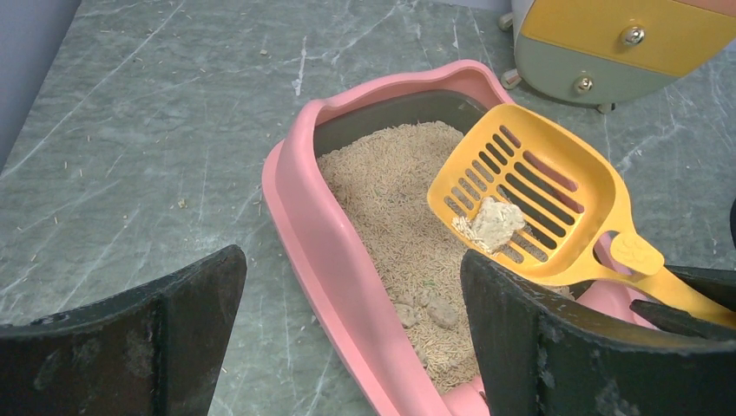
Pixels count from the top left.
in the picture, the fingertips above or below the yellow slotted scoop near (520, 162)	Below
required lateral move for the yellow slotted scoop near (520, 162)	Right
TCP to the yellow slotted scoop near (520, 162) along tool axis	11.5cm
